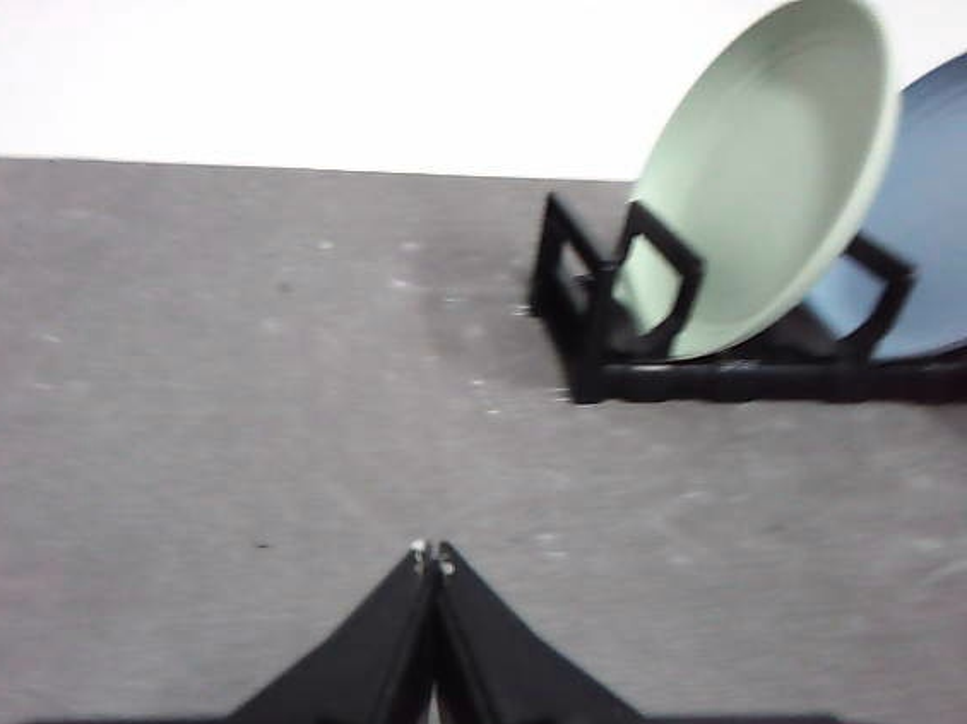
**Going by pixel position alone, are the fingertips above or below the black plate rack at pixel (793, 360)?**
below

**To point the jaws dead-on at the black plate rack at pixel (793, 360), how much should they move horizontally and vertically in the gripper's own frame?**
20.3 cm to the right; 5.6 cm down

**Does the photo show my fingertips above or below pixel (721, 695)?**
above

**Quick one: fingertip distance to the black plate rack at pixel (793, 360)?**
approx. 38.2 cm

